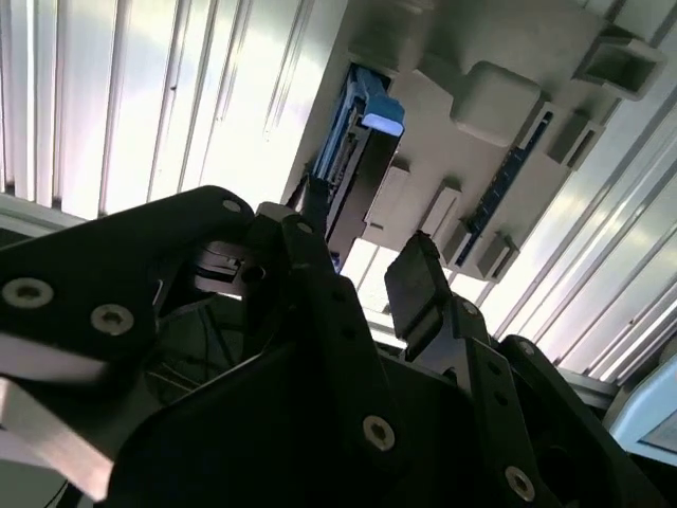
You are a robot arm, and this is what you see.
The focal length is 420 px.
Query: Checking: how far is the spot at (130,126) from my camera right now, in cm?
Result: 33.4cm.
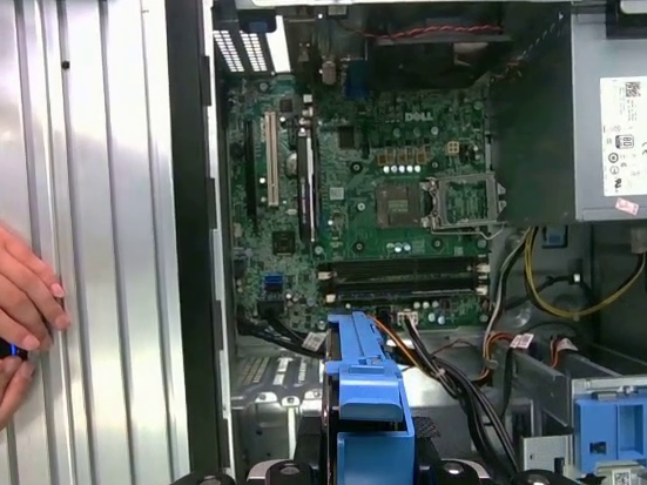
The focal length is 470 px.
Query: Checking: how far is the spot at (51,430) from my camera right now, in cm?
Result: 46.0cm.
